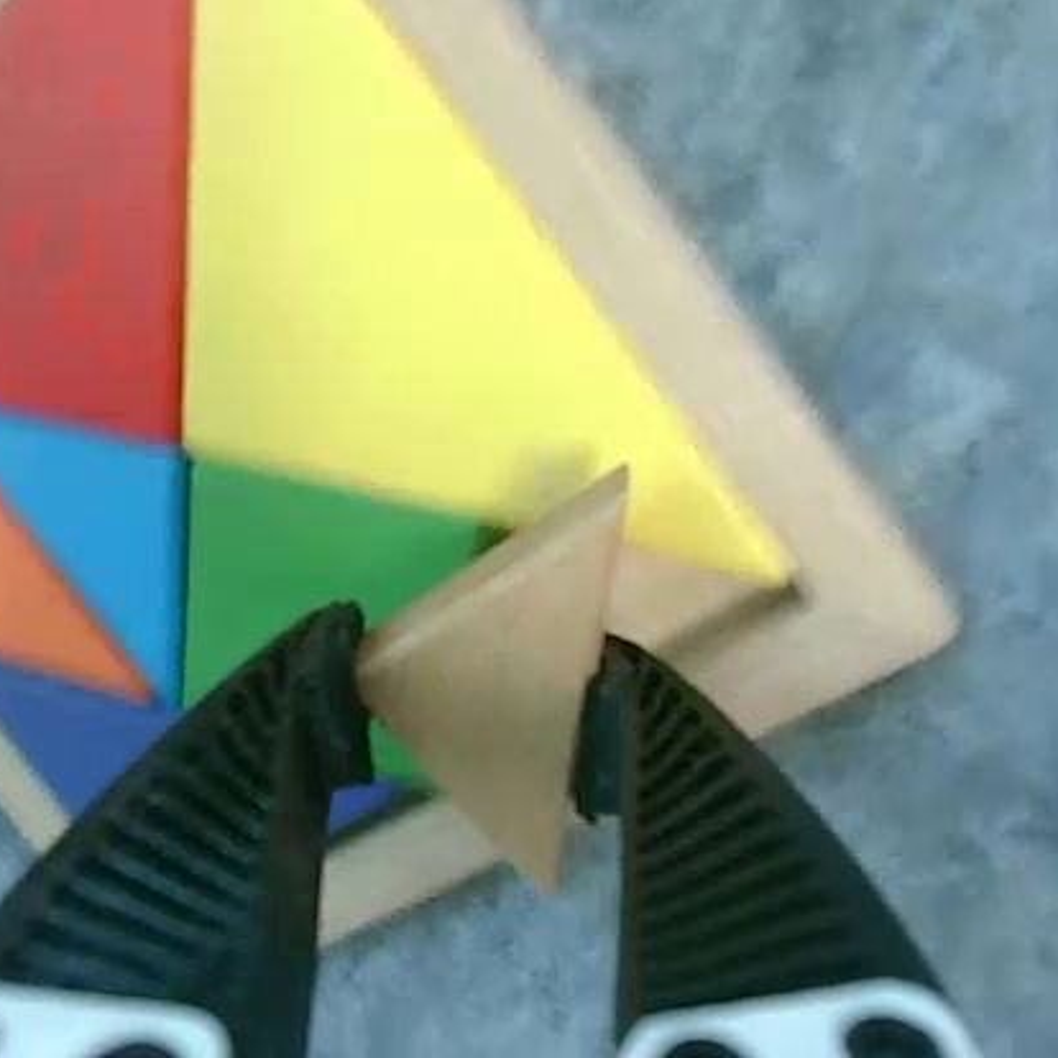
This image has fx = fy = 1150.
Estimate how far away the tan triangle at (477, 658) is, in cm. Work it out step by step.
Physical span: about 2.2 cm
Opposite edges: (367, 636), (585, 680)
Apparent span = sqrt((585 - 367)^2 + (680 - 636)^2) = 222 px
Distance from the camera = focal length * physical span / apparent span = 1150 * 2.2 / 222 = 11.4 cm
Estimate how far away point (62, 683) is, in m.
0.148
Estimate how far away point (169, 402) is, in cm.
13.1
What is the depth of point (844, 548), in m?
0.114
